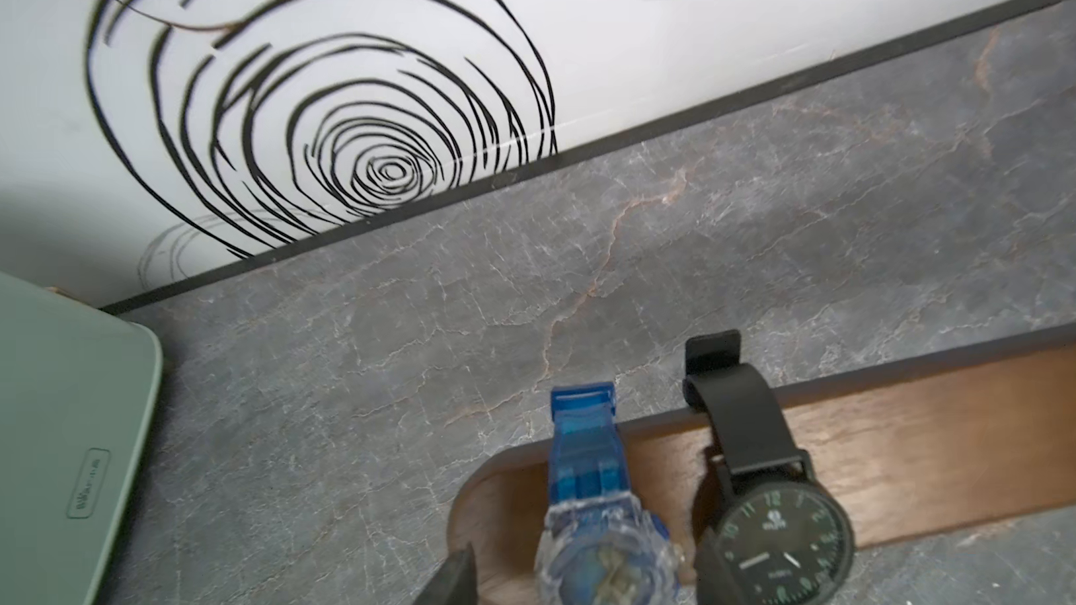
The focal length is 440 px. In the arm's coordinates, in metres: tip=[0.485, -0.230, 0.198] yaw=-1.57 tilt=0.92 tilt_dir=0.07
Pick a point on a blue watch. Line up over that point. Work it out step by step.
Blue watch: at (603, 576)
Where the gripper would land: (591, 565)
Gap right in the image ~ 0.003 m
Gap up in the image ~ -0.002 m
Image right, in the arm's axes = (cos(yaw), sin(yaw)) = (cos(-1.57), sin(-1.57)) = (0.001, -1.000)
Image up, in the arm's axes = (-sin(yaw), cos(yaw)) = (1.000, 0.001)
Move = gap right * image right + gap up * image up = 0.003 * (0.001, -1.000) + (-0.002) * (1.000, 0.001) = (-0.002, -0.003) m
Target = tip + move = (0.485, -0.230) + (-0.002, -0.003) = (0.483, -0.233) m
Length of the move = sqrt((-0.002)**2 + (-0.003)**2) = 0.004 m
Lined up already (within 0.02 m)? 0.004 < 0.02, so yes
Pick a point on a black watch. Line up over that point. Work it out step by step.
Black watch: at (784, 557)
Where the gripper would land: (591, 565)
Gap right in the image ~ 0.052 m
Gap up in the image ~ 0.002 m
Image right, in the arm's axes = (cos(yaw), sin(yaw)) = (cos(-1.57), sin(-1.57)) = (0.001, -1.000)
Image up, in the arm's axes = (-sin(yaw), cos(yaw)) = (1.000, 0.001)
Move = gap right * image right + gap up * image up = 0.052 * (0.001, -1.000) + 0.002 * (1.000, 0.001) = (0.002, -0.052) m
Target = tip + move = (0.485, -0.230) + (0.002, -0.052) = (0.487, -0.282) m
Length of the move = sqrt(0.002**2 + (-0.052)**2) = 0.052 m
Lined up already (within 0.02 m)? 0.052 >= 0.02, so no
